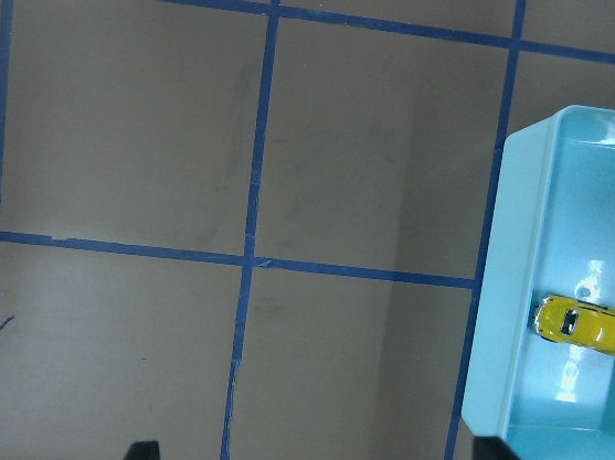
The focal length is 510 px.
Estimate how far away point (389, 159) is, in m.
0.506
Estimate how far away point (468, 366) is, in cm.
54.0
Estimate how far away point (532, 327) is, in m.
0.533
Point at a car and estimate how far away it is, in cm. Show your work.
Pixel: (563, 319)
Endpoints: (577, 344), (587, 302)
Size in the image = sqrt((587 - 577)**2 + (344 - 302)**2) = 43 px
Real size ~ 4.3 cm
Depth = focal length * real size / size in the image = 510 * 4.3 / 43 = 51.0 cm
